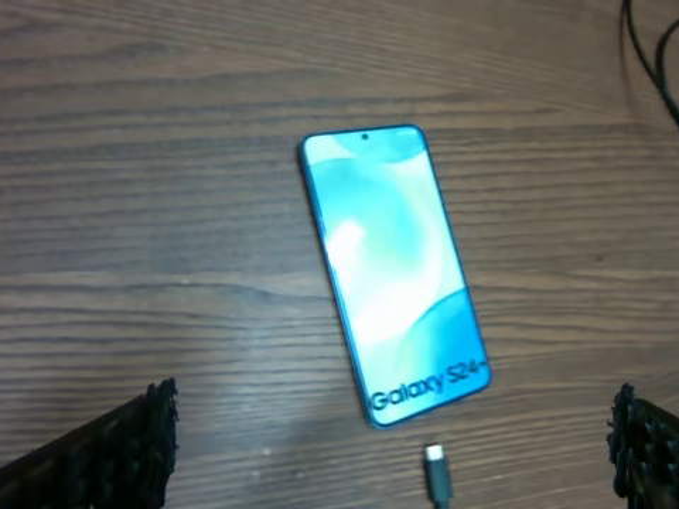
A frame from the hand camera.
approach-axis distance from the gripper tips to the phone:
15.1 centimetres
